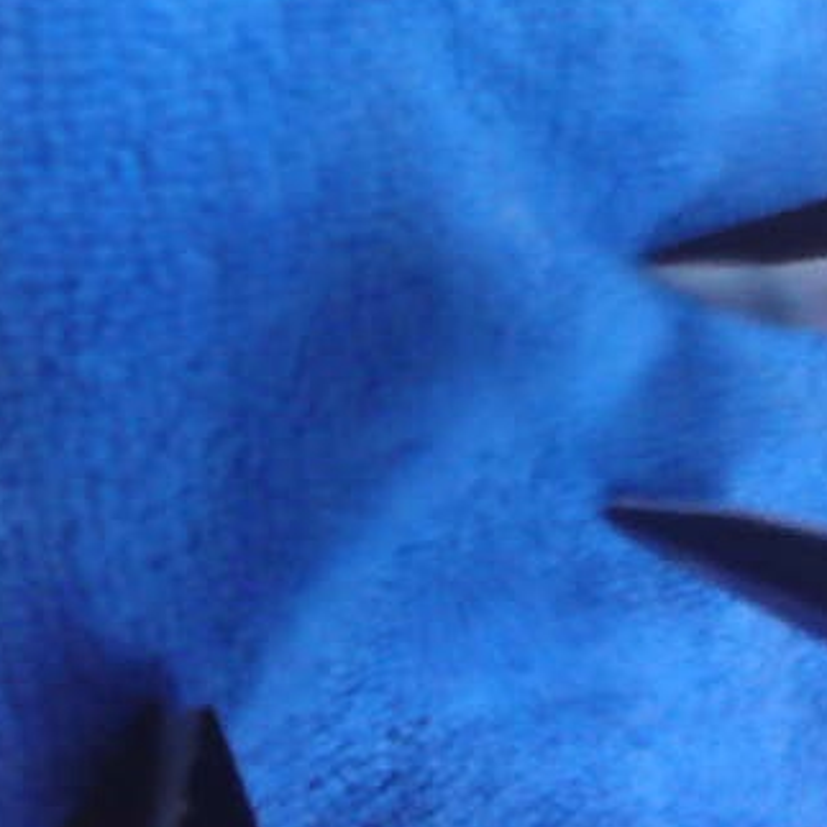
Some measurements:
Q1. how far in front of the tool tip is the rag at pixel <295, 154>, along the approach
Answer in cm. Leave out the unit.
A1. 3.3

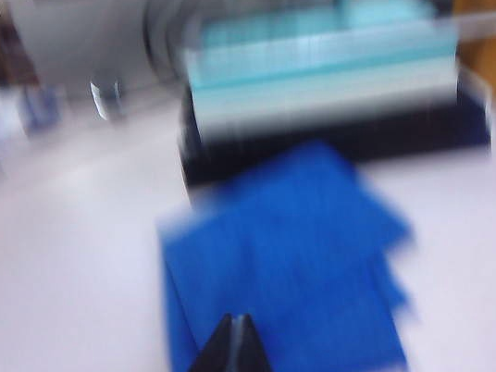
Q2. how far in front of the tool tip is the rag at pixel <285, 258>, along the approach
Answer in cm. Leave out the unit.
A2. 16.6

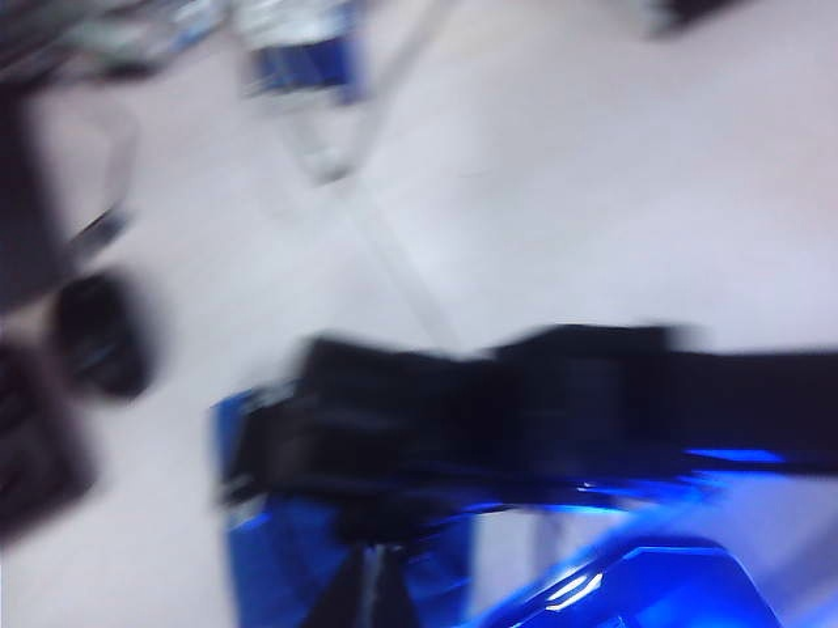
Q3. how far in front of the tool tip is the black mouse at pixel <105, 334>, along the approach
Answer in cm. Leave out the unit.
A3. 30.9

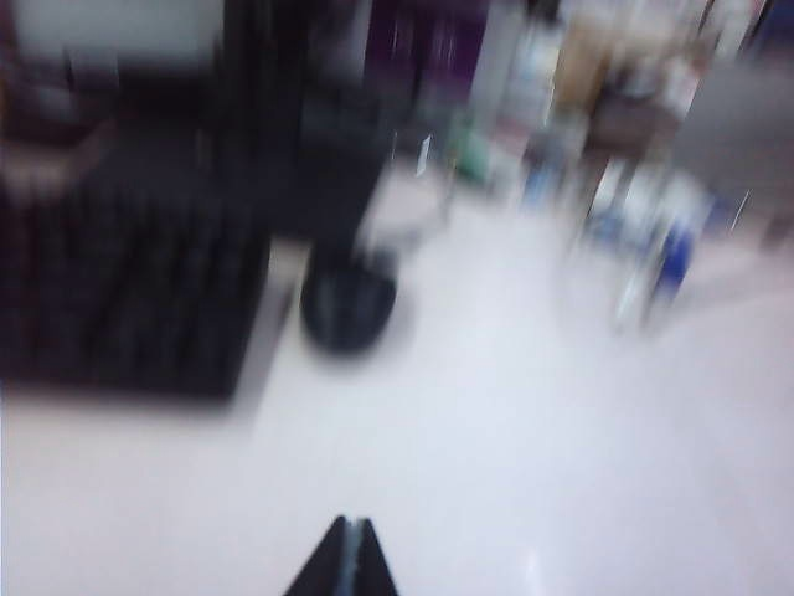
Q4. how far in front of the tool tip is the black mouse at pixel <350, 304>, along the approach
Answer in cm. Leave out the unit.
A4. 23.5

